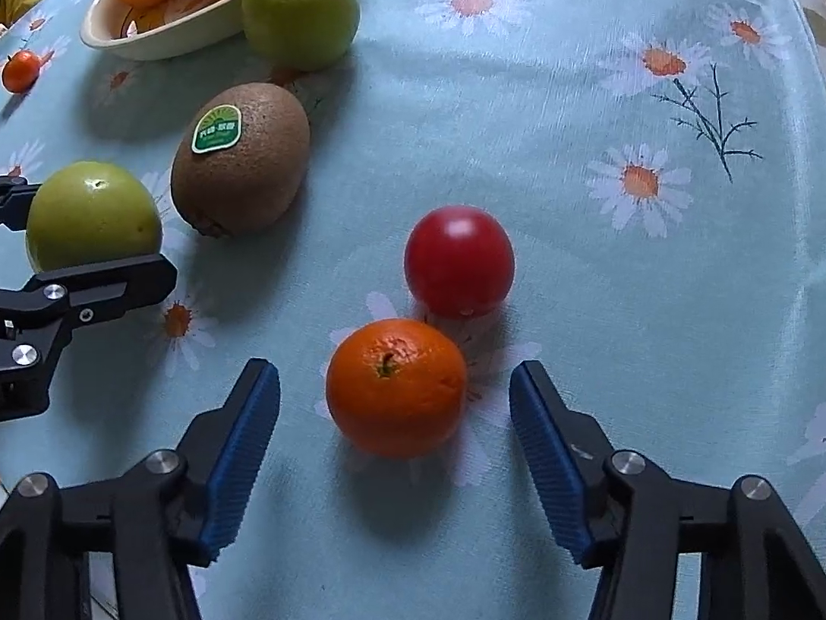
**To back away from the green fruit seen at column 92, row 212, should the gripper move toward the left or right side of the image?**
right

**Project the centers of the green fruit seen at column 92, row 212 and the small orange fruit seen at column 395, row 377 onto the image's horizontal axis. Which end of the resulting interval, left or right, comes from the small orange fruit seen at column 395, row 377?**
right

